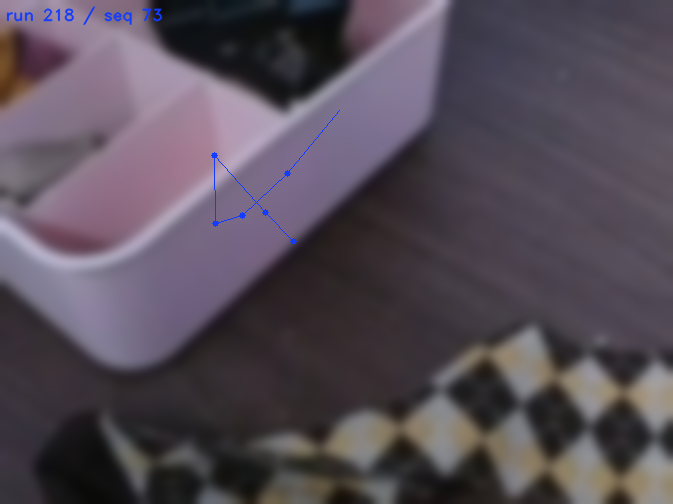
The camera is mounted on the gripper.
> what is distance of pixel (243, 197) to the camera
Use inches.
About 13.3 inches.
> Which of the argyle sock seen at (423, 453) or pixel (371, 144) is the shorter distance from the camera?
The argyle sock seen at (423, 453).
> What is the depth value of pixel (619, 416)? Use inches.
About 12.9 inches.
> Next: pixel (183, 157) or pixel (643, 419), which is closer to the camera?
Pixel (643, 419).
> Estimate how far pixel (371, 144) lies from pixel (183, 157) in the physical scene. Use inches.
About 3.4 inches.
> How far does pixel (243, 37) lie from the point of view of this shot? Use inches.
About 11.7 inches.
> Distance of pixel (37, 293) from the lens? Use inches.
About 13.3 inches.
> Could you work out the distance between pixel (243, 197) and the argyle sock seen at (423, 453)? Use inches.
About 4.7 inches.
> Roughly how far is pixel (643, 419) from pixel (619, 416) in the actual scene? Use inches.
About 0.4 inches.
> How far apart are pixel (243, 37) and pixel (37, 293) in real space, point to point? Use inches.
About 5.2 inches.
